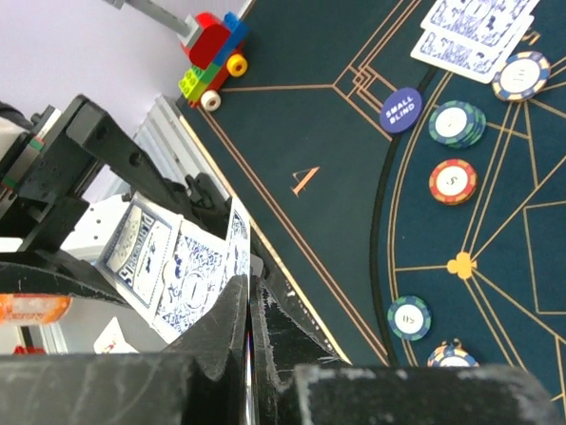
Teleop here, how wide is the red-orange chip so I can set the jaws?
40 millimeters

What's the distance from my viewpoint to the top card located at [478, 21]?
386 millimeters

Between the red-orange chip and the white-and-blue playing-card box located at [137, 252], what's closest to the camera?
the white-and-blue playing-card box

